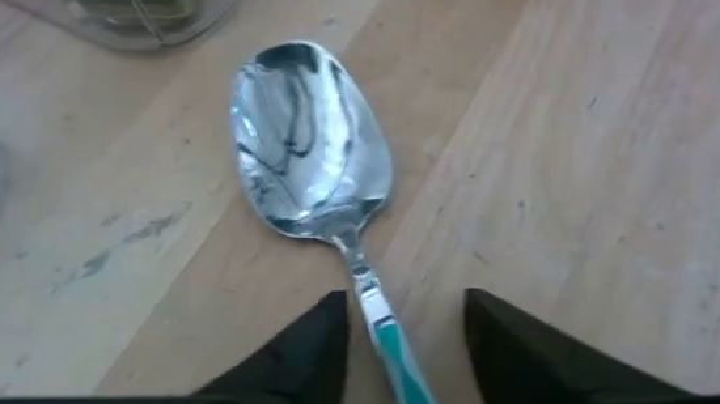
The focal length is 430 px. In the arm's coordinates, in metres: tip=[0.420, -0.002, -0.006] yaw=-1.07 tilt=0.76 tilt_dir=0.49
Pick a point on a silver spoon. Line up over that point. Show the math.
Silver spoon: at (312, 147)
Spot straight below the gripper: (401, 304)
Gap right in the picture ≈ -0.024 m
Gap up in the picture ≈ 0.039 m
Picture right, in the arm's axes = (cos(yaw), sin(yaw)) = (cos(-1.07), sin(-1.07)) = (0.480, -0.877)
Picture up, in the arm's axes = (-sin(yaw), cos(yaw)) = (0.877, 0.480)
Move = gap right × picture right + gap up × picture up = -0.024 × (0.480, -0.877) + 0.039 × (0.877, 0.480) = (0.023, 0.040) m
Target = tip + move = (0.420, -0.002) + (0.023, 0.040) = (0.443, 0.038) m
Distance to move = √(0.023² + 0.040²) = 0.046 m
Already lined up (within 0.02 m)? 0.046 ≥ 0.02, so no
